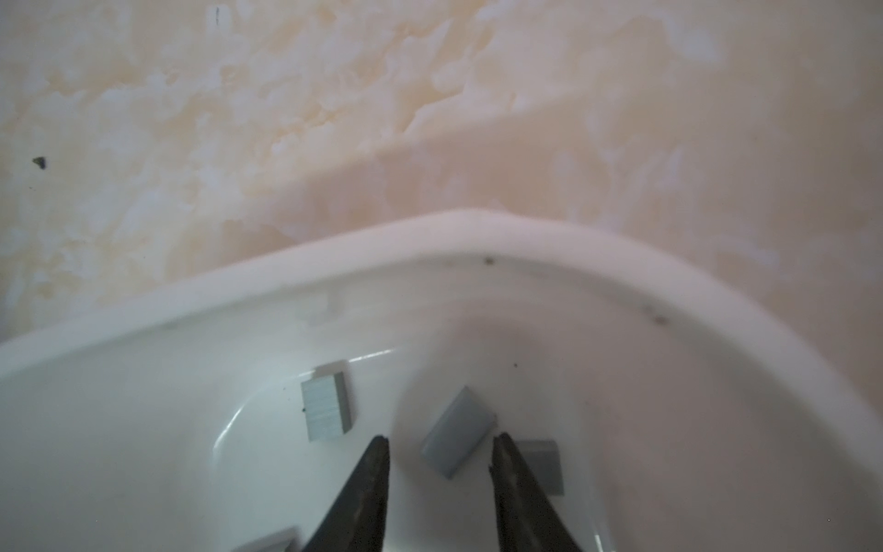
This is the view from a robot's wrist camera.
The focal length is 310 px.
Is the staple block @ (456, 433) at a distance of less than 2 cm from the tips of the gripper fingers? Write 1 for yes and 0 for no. 1
